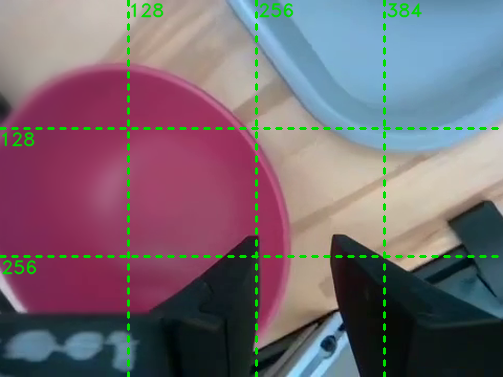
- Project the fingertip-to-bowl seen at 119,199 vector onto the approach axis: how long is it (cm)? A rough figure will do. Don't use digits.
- thirteen centimetres
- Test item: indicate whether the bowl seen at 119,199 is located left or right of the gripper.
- left
